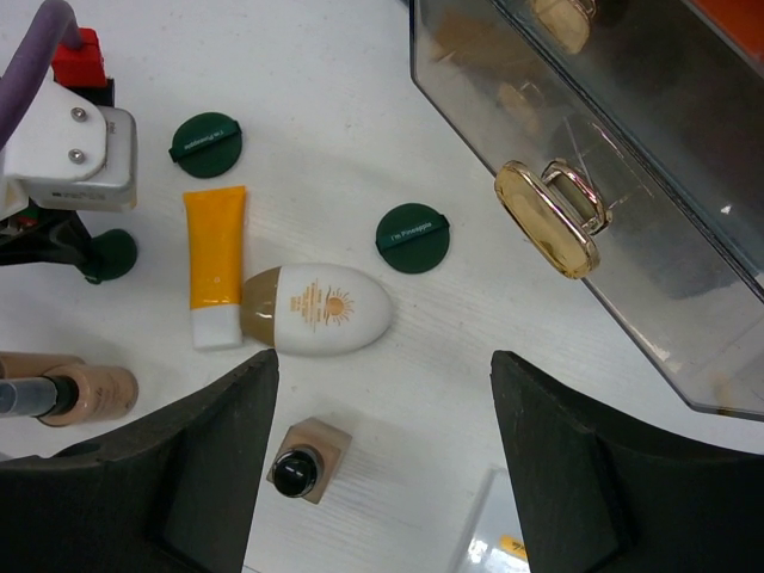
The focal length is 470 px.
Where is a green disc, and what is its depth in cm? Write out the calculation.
Position in the image: (412, 233)
Edges: (376, 238), (449, 238)
Apparent size = 449 - 376 = 73 px
Real size ≈ 5.1 cm
Distance = focal length * real size / apparent size = 470 * 5.1 / 73 = 32.8 cm
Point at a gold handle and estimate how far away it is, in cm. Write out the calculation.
Position in the image: (558, 209)
Edges: (527, 236), (588, 184)
Apparent size = sqrt((588 - 527)^2 + (236 - 184)^2) = 80 px
Real size ≈ 2.1 cm
Distance = focal length * real size / apparent size = 470 * 2.1 / 80 = 12.3 cm
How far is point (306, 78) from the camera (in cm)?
36.2
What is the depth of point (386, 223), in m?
0.33
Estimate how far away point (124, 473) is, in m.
0.06
